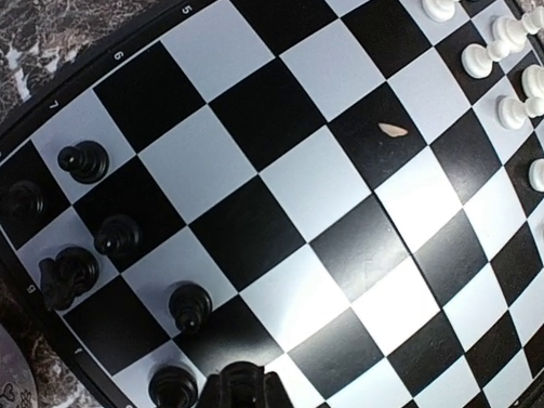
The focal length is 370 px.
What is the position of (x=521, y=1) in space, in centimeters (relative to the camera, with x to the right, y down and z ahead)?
(15.8, -12.1, 17.1)

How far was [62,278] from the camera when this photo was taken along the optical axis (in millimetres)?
104

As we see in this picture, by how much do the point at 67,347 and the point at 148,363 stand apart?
3.4 centimetres

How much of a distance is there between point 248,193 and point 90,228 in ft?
0.20

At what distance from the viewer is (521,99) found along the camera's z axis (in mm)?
152

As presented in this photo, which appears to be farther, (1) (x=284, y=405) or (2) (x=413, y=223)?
(2) (x=413, y=223)

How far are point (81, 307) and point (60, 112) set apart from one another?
7.6cm

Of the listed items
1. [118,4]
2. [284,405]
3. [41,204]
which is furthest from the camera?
[118,4]

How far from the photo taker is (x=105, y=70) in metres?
0.12

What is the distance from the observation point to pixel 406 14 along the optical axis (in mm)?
140

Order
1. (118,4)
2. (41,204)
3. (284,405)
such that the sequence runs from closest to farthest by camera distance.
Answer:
1. (284,405)
2. (41,204)
3. (118,4)

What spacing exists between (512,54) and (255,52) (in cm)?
13.0

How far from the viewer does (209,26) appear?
12.9 cm

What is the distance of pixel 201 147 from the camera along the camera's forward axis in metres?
0.13

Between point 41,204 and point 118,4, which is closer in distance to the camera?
point 41,204

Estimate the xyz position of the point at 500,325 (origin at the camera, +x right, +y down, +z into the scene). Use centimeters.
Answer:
(11.5, 6.1, 15.6)

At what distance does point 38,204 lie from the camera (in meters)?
0.12

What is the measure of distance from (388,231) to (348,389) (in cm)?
6.9

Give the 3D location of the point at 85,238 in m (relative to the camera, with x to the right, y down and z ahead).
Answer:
(-0.068, 0.013, 0.125)

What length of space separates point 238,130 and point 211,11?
0.05m

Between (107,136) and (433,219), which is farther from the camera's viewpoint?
(433,219)

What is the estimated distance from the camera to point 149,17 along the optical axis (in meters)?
0.12

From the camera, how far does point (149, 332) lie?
130mm
